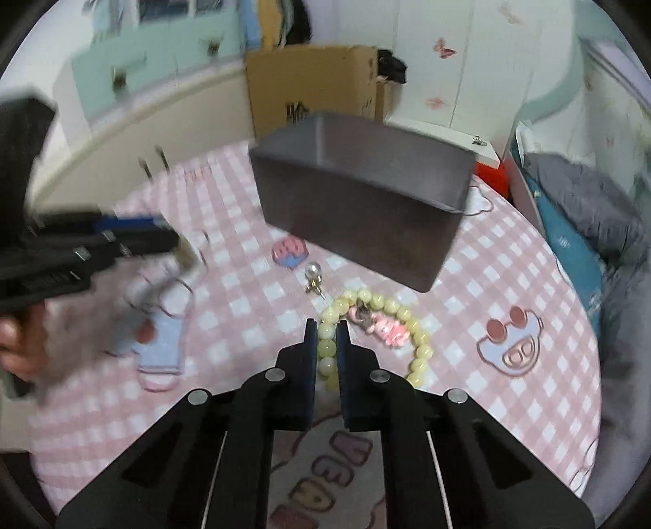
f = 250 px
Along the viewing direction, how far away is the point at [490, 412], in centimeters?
10.2 centimeters, roughly.
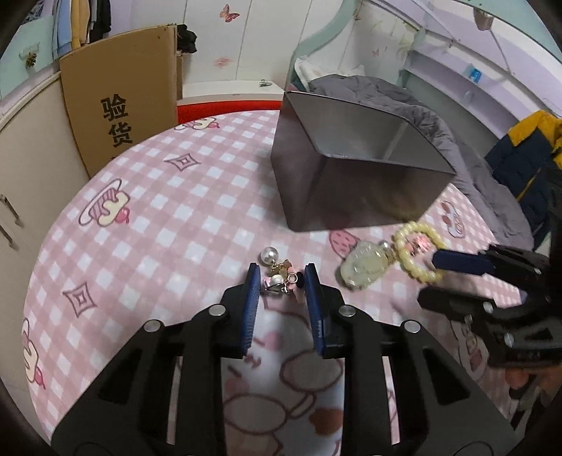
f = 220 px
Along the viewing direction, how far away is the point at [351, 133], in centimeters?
20.2 centimeters, roughly.
